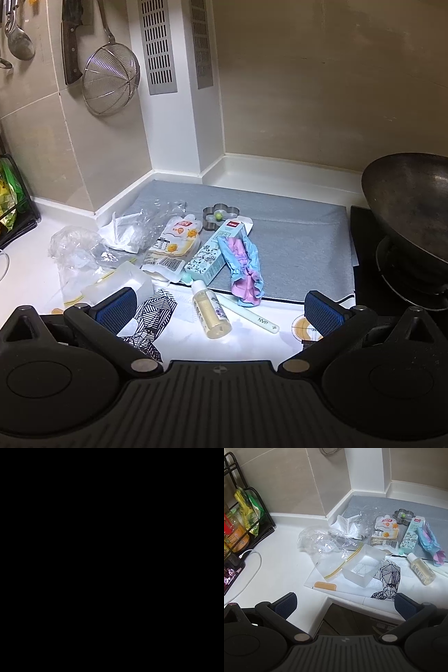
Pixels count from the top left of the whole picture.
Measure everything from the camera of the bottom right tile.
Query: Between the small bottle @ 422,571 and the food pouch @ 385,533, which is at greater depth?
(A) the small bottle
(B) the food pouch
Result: B
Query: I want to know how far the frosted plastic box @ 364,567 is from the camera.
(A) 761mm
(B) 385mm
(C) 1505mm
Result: B
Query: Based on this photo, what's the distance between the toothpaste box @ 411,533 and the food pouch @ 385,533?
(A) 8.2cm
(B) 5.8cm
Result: A
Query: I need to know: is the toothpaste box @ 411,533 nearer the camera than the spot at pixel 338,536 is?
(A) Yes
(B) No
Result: A
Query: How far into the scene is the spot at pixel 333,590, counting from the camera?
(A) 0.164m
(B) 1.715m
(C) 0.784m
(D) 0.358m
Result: D
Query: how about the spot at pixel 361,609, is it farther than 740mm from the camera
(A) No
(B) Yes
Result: A
